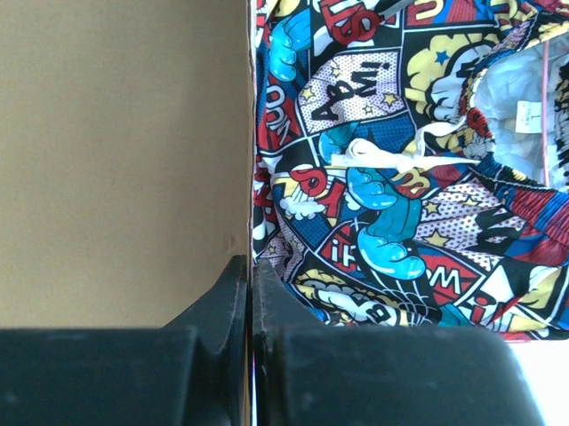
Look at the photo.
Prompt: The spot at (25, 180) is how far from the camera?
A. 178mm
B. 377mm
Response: A.

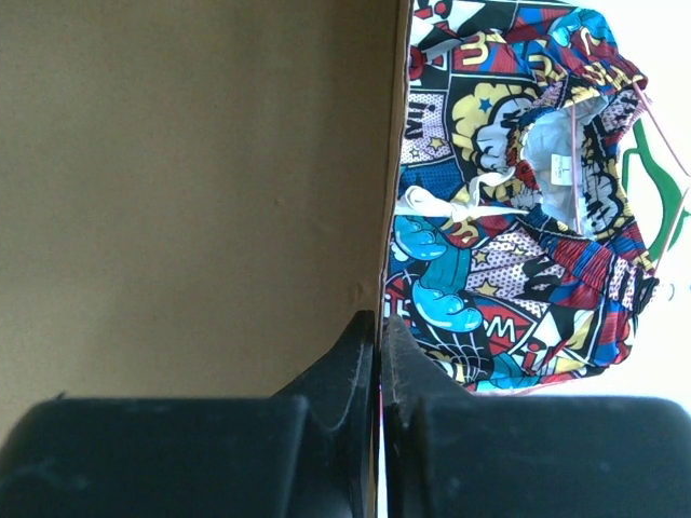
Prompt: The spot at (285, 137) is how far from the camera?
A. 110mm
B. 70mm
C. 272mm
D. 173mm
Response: D.

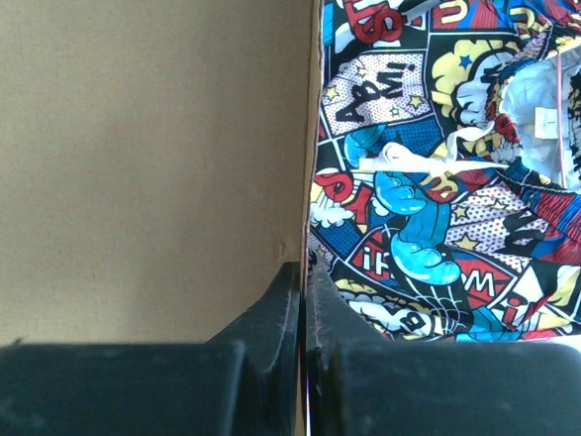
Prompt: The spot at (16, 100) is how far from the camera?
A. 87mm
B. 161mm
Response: B.

